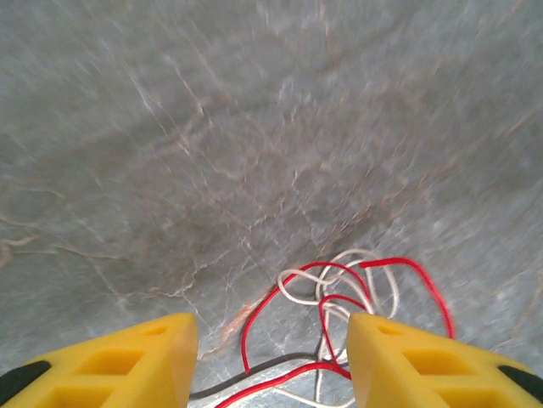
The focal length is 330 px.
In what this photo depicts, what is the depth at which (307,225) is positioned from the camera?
0.567 feet

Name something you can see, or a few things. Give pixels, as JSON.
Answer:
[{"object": "white cable", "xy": [293, 280]}, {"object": "thin dark strand", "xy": [264, 365]}]

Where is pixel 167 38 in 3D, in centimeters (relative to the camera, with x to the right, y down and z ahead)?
(-5.0, -8.2, 16.5)

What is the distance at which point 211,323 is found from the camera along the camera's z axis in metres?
0.158

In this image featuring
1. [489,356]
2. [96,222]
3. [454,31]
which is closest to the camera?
[489,356]

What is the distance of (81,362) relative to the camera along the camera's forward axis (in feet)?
0.215

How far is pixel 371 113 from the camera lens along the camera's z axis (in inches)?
7.35

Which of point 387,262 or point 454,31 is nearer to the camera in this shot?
point 387,262

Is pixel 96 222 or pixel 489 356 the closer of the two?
pixel 489 356

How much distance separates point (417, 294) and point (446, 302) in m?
0.019

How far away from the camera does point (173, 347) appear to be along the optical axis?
0.075 m

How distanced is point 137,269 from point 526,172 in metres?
0.235

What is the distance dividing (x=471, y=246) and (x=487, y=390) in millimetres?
159

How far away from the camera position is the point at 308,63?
18.1 centimetres

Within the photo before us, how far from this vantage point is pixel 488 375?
60 mm

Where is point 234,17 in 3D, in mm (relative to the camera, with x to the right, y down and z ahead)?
(-17, -98, 173)

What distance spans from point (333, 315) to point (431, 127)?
0.402ft

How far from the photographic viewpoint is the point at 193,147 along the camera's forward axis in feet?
0.535
